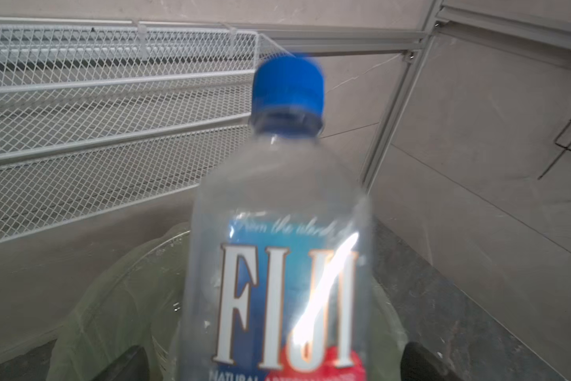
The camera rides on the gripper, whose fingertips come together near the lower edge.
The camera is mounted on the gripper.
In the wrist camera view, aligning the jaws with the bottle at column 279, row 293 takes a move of 0 cm right and 3 cm up.
